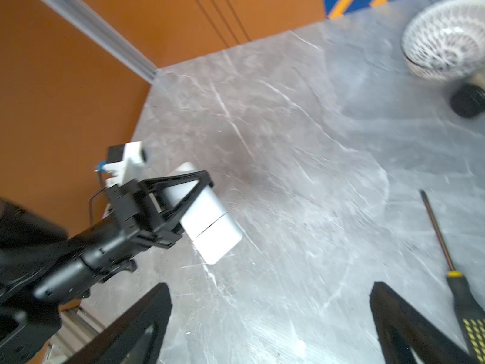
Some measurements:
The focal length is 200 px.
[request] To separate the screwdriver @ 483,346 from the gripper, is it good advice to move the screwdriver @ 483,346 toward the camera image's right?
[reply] yes
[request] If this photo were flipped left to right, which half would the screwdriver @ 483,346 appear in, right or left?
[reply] left
